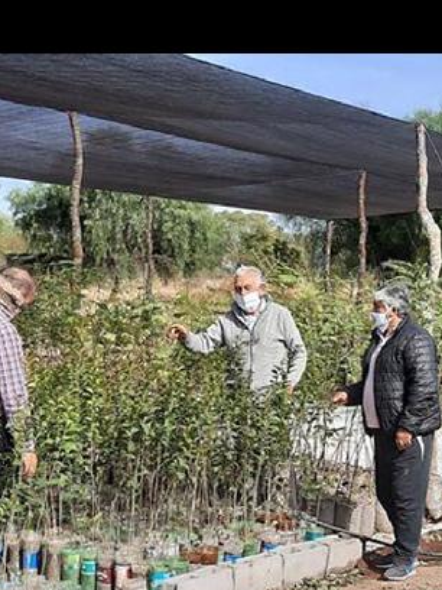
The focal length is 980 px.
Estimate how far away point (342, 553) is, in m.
4.910
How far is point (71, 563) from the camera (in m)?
4.191
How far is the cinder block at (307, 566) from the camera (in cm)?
465.6
